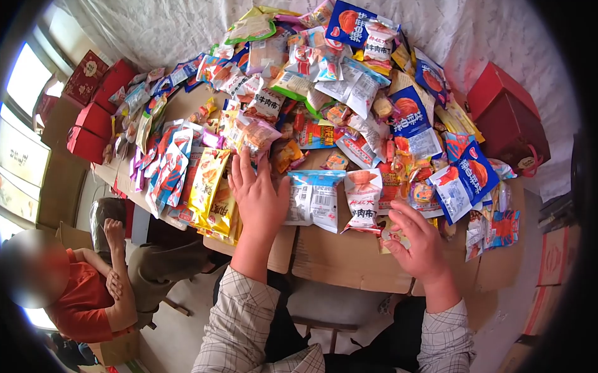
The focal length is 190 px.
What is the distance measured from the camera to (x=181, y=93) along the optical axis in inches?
21.54

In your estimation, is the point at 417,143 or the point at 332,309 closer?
the point at 417,143

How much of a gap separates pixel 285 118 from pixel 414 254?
1.231 ft

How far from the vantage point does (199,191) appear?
1.323ft

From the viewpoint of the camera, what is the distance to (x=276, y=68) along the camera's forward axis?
1.219ft

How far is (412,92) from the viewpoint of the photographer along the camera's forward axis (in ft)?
1.119

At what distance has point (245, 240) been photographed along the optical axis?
1.047 ft

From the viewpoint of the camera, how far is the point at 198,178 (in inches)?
16.23

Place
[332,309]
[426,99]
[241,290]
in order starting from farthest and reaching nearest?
[332,309] → [426,99] → [241,290]

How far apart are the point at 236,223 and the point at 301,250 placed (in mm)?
148

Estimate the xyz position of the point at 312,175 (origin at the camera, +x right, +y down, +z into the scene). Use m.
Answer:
(0.026, -0.022, 0.375)

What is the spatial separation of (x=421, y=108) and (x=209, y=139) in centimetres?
50.2

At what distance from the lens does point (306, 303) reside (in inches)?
29.34

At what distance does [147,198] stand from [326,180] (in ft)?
1.661

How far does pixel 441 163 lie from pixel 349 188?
0.723ft

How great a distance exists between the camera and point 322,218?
1.138 ft

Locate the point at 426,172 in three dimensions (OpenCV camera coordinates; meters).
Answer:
(0.276, -0.028, 0.354)

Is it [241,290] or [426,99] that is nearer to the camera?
[241,290]

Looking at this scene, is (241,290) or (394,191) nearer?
(241,290)

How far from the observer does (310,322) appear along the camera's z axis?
2.323 ft

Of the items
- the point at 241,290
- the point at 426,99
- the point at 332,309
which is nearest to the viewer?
the point at 241,290

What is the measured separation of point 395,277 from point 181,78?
88.0 cm

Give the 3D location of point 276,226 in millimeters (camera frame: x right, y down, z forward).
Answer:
(-39, 69, 329)
